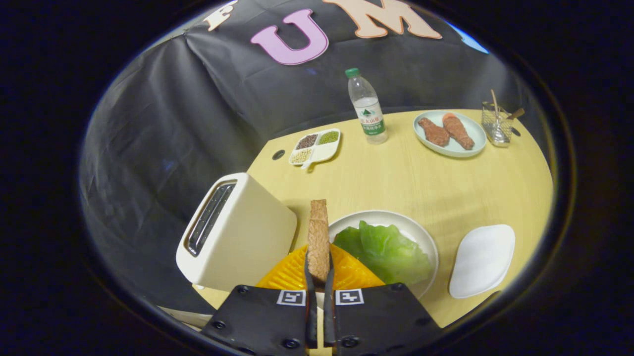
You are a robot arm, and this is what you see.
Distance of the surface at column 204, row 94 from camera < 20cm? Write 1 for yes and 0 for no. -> 0
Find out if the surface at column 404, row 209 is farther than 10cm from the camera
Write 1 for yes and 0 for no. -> 1
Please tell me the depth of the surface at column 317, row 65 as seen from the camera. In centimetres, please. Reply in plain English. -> The surface at column 317, row 65 sits 42.6cm from the camera.
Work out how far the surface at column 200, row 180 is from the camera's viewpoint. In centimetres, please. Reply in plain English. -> Relative to the camera, the surface at column 200, row 180 sits at a depth of 57.1cm.
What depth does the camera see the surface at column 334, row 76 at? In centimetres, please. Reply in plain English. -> In this image, the depth of the surface at column 334, row 76 is roughly 46.1cm.
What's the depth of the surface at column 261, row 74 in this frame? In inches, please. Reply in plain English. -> In camera coordinates, the surface at column 261, row 74 has a depth of 18.7in.
